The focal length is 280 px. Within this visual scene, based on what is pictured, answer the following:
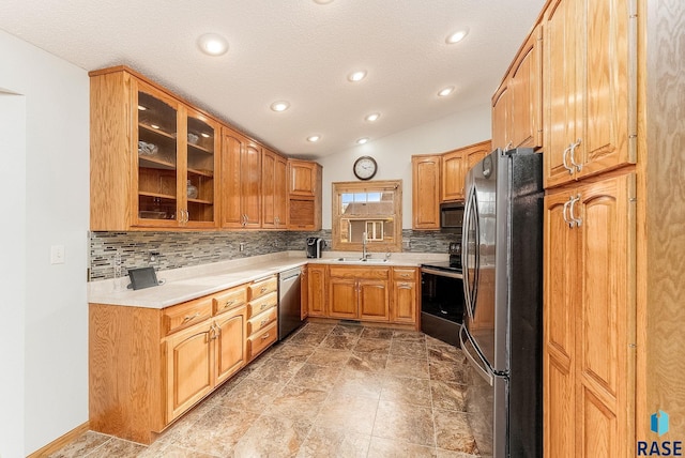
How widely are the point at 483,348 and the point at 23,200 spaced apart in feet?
8.79

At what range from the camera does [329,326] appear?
3766 millimetres

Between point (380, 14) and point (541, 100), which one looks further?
point (380, 14)

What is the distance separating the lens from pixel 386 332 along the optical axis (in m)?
3.56

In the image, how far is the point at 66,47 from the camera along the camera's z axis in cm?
159

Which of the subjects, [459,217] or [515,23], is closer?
[515,23]

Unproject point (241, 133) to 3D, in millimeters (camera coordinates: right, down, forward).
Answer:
(-1041, -986, 2855)

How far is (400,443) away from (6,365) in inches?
88.9

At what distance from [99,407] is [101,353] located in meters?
0.35

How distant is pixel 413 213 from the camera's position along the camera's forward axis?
3850 mm

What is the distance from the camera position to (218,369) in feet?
7.08

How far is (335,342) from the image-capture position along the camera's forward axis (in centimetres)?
322

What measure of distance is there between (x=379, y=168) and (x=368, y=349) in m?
2.55

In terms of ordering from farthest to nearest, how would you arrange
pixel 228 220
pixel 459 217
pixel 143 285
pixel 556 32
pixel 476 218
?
pixel 459 217 → pixel 228 220 → pixel 143 285 → pixel 476 218 → pixel 556 32

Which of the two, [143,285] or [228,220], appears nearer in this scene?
[143,285]

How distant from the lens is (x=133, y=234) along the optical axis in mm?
2129

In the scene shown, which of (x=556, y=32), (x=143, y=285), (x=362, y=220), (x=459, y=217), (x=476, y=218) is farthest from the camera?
(x=362, y=220)

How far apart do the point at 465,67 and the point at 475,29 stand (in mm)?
545

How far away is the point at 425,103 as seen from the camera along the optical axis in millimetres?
3281

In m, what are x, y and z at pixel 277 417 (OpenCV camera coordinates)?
(-0.45, 1.31, 1.92)

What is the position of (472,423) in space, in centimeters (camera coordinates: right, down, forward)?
(81, 121, 173)

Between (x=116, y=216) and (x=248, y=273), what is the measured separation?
126cm

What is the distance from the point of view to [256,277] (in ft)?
8.74
